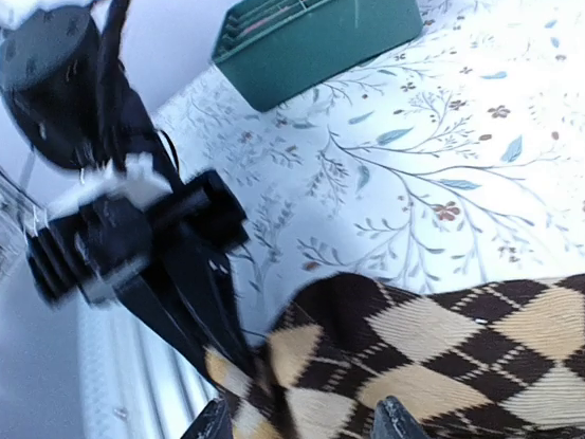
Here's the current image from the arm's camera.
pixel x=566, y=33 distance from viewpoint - 233 millimeters
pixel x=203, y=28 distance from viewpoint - 645 millimeters
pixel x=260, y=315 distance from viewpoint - 222 millimeters
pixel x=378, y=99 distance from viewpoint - 302 millimeters
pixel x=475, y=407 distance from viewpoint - 117 millimeters
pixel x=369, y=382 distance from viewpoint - 149 millimeters
